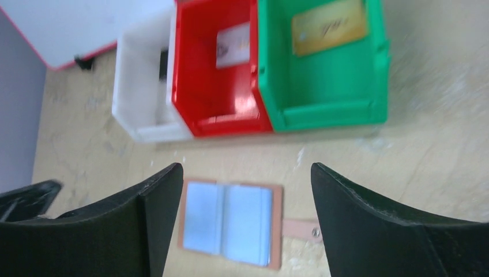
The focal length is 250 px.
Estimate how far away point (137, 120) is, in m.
0.401
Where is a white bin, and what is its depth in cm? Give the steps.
Location: (146, 115)
Opposite edges: (138, 23), (154, 141)
Span in pixels = √((154 - 138)² + (141 - 23)²) = 119 px
True span ≈ 18.2 cm
Distance = focal length · true span / span in pixels = 250 · 18.2 / 119 = 38.2 cm
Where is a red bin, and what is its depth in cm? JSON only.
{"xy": [216, 97], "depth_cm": 37.7}
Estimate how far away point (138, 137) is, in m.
0.395
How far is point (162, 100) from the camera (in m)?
0.436
